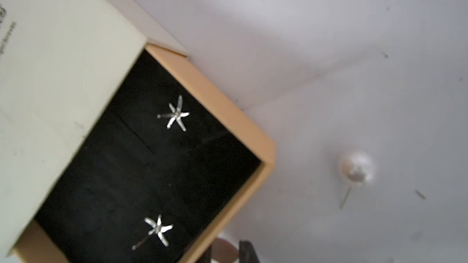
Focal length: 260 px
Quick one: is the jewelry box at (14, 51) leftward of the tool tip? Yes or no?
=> Yes
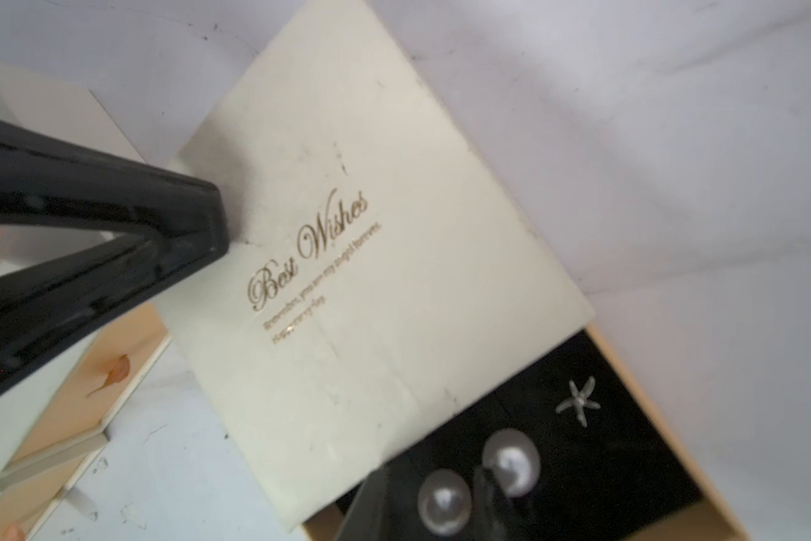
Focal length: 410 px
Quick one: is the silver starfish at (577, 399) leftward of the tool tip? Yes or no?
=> No
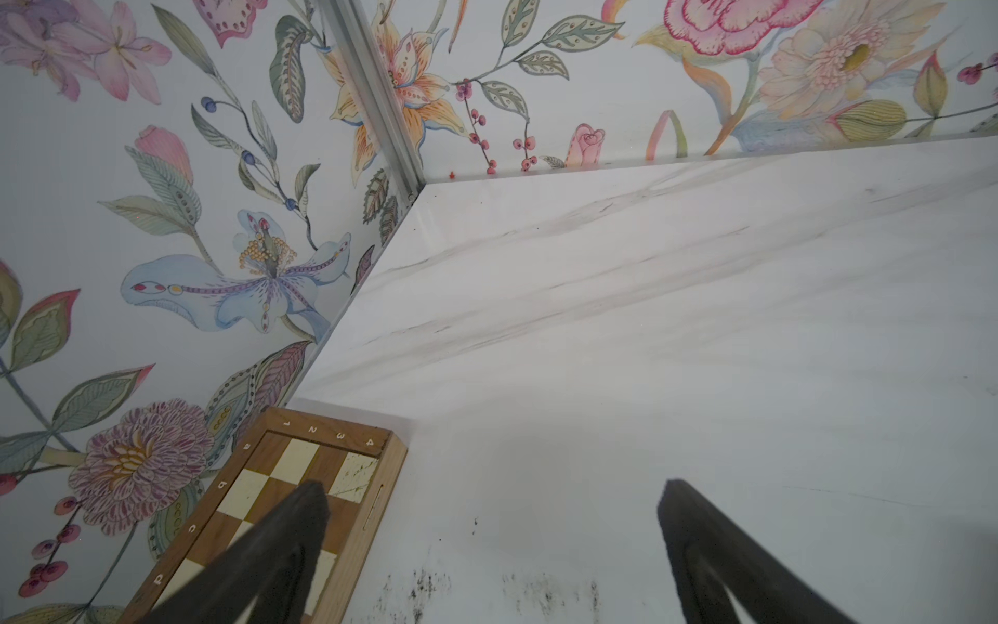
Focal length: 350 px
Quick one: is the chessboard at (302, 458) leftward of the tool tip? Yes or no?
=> Yes
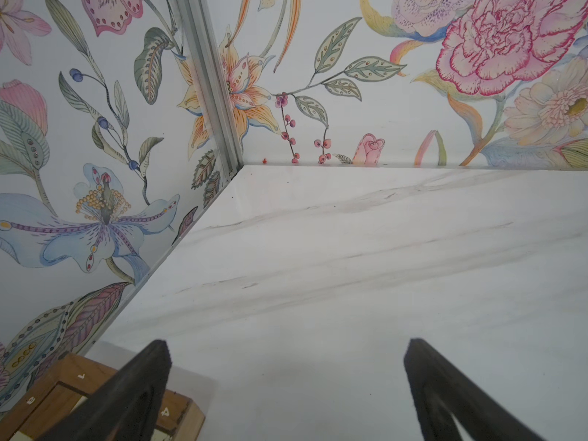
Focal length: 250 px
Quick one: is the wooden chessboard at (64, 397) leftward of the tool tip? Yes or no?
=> Yes
